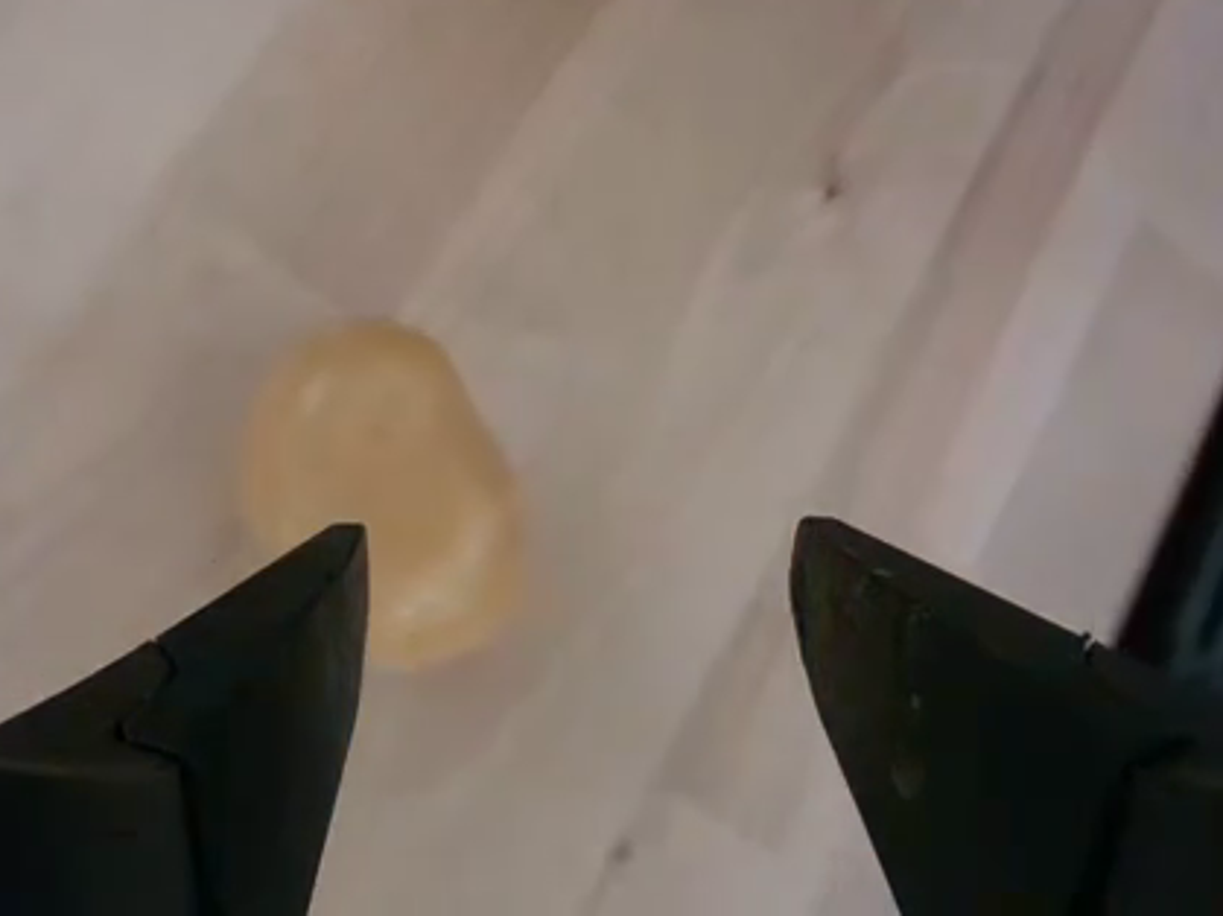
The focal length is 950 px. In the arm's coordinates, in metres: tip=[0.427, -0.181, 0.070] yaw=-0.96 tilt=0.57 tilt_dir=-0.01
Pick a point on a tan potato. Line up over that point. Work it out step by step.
Tan potato: pixel (369, 447)
Where the gripper would land: (458, 551)
Gap right in the image ≈ -0.014 m
Gap up in the image ≈ 0.015 m
Image right, in the arm's axes = (cos(yaw), sin(yaw)) = (cos(-0.96), sin(-0.96)) = (0.574, -0.819)
Image up, in the arm's axes = (-sin(yaw), cos(yaw)) = (0.819, 0.574)
Move = gap right · image right + gap up · image up = -0.014 · (0.574, -0.819) + 0.015 · (0.819, 0.574) = (0.004, 0.020) m
Target = tip + move = (0.427, -0.181) + (0.004, 0.020) = (0.431, -0.161) m
Length of the move = √(0.004² + 0.020²) = 0.02040 m
Lined up already (within 0.02 m)? 0.02040 ≥ 0.02, so no
